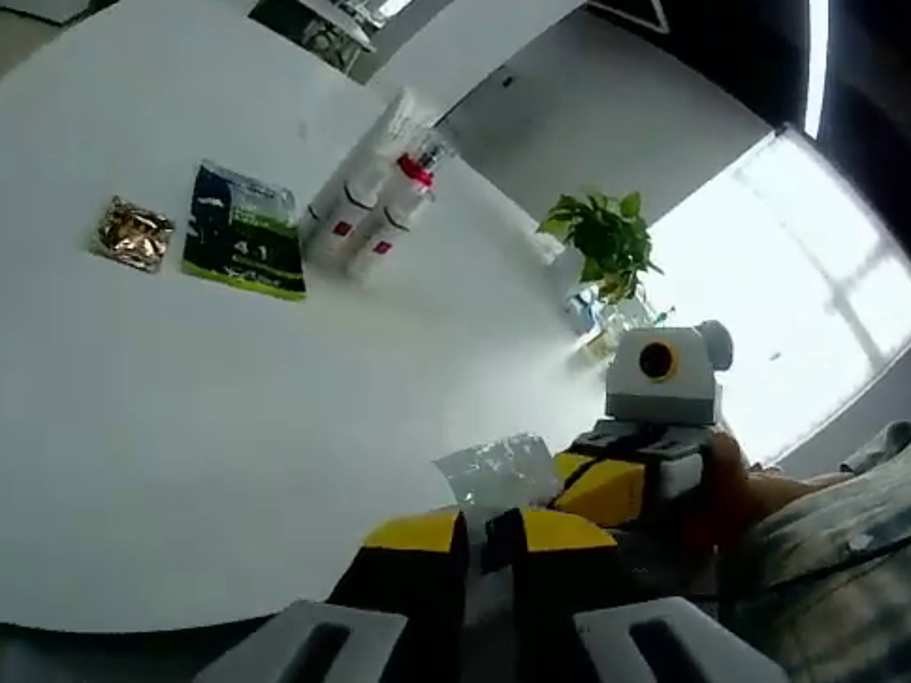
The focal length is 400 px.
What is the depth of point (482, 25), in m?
2.187
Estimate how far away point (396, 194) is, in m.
0.357
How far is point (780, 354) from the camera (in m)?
1.944
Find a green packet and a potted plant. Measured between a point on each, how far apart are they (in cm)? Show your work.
Green packet: at (243, 239), depth ≈ 29.6 cm
Potted plant: at (603, 226), depth ≈ 110.0 cm
Offset across the image ≈ 59.4 cm
Depth offset = 110.0 − 29.6 = 80.4 cm
Total distance = √(offset across the image² + depth offset²) = √(59.4² + 80.4²) = 100.0 cm
